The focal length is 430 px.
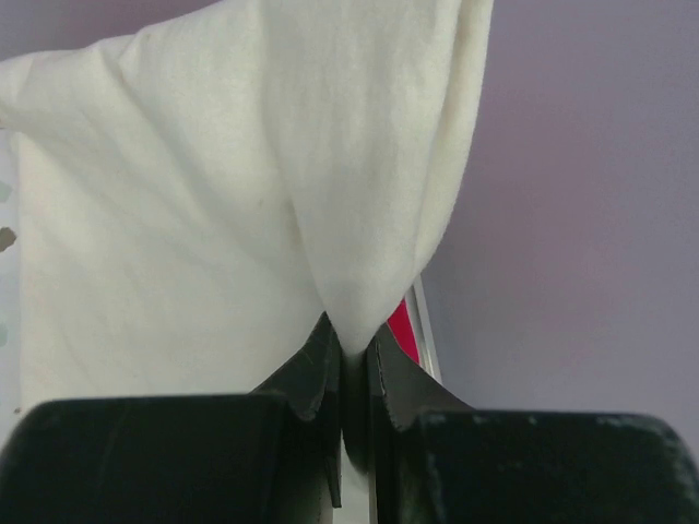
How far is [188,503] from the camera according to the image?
29 mm

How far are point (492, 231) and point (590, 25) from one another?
0.512ft

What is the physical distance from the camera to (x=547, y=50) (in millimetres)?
284

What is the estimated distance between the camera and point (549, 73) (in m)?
0.285

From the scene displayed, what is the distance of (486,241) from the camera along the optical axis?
36.3 cm

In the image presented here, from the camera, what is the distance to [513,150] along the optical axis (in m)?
0.324

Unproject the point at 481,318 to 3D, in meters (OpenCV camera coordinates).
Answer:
(0.110, 0.044, 0.385)

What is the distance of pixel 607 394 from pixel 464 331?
13.7cm

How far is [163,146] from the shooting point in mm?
196

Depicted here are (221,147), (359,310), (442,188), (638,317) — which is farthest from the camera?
(638,317)

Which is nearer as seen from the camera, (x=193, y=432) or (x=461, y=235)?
(x=193, y=432)

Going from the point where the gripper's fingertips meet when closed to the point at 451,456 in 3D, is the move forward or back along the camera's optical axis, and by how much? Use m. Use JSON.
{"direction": "back", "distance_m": 0.118}

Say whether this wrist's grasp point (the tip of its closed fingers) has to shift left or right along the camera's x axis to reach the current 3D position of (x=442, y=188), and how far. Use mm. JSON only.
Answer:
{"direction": "right", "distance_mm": 32}

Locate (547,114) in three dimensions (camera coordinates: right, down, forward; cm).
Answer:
(13.0, -10.6, 29.2)

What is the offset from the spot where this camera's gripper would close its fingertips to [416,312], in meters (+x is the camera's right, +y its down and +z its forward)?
(0.058, 0.025, 0.268)

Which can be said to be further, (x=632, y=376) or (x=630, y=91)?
(x=632, y=376)

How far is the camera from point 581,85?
0.878 ft

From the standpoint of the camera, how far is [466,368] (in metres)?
0.411

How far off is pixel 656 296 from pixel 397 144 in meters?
0.202

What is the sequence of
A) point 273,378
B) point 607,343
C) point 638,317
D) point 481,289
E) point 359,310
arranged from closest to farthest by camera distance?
1. point 273,378
2. point 359,310
3. point 638,317
4. point 607,343
5. point 481,289

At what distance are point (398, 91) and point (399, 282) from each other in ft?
0.221

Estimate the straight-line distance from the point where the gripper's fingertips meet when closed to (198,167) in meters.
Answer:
0.104

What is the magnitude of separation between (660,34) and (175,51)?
0.803 ft

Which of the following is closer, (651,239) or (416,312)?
(651,239)

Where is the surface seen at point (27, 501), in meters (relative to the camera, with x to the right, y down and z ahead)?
(-0.022, 0.016, 0.029)

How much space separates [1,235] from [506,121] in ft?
1.151

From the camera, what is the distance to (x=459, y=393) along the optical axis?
425mm
